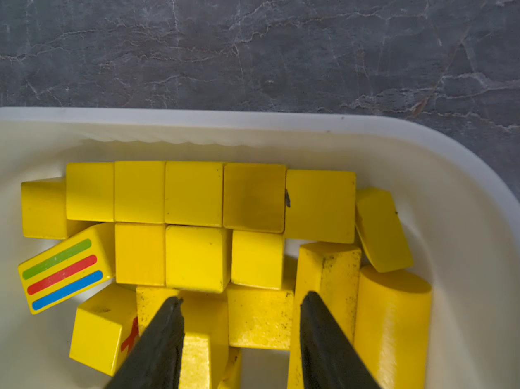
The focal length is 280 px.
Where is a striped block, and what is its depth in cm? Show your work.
Position in the image: (75, 265)
Endpoints: (24, 289), (114, 246)
Size in pixels = sqrt((114 - 24)^2 + (289 - 246)^2) = 100 px
Real size ≈ 6.0 cm
Distance = focal length * real size / size in pixels = 280 * 6.0 / 100 = 16.8 cm
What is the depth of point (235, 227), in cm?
13.7
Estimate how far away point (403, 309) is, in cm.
11.8
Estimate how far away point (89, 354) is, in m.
0.15
